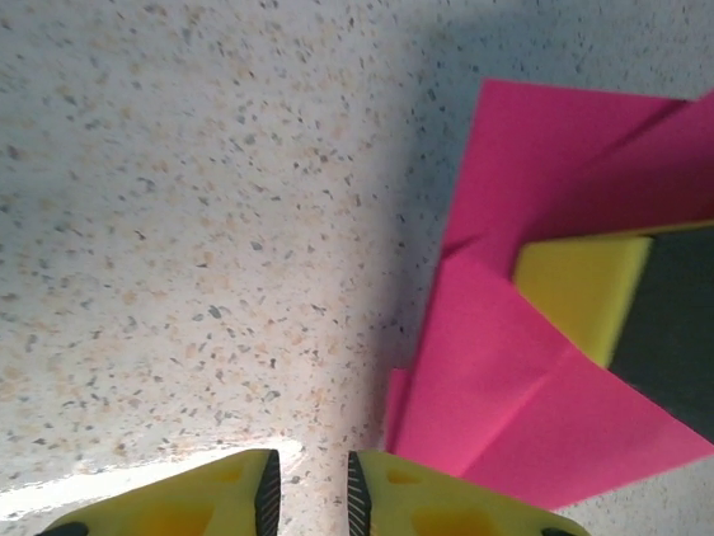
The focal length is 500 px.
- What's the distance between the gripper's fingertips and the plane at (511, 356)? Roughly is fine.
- 100 millimeters
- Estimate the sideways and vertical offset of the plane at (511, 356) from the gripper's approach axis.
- right by 66 millimeters, down by 22 millimeters
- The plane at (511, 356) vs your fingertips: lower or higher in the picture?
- higher
